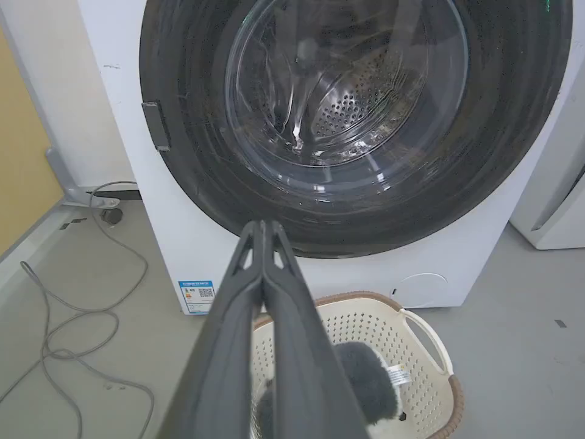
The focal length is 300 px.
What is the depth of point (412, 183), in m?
0.43
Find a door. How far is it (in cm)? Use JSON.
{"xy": [187, 183], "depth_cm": 42.0}
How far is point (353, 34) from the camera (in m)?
0.37
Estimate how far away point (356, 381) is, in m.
0.43
